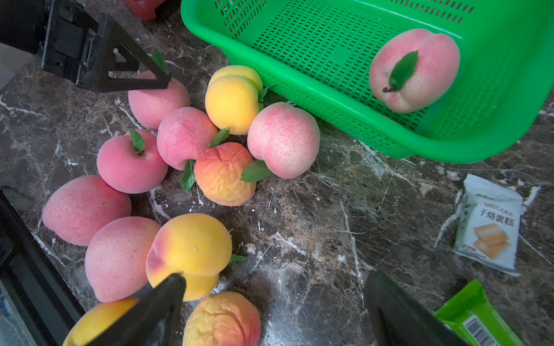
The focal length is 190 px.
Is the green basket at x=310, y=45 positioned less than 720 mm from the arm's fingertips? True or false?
True
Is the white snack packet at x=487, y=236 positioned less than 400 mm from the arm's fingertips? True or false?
True
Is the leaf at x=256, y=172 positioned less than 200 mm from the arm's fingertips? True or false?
True
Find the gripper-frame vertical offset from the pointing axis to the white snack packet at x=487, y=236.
Down 53 mm
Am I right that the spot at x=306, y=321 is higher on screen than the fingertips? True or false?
False
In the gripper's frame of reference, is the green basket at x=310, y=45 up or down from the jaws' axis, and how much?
Up 117 mm
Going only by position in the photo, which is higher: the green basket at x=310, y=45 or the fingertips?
The green basket at x=310, y=45
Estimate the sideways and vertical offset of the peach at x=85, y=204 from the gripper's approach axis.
Left 219 mm, down 43 mm
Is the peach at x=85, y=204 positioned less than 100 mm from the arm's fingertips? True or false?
False
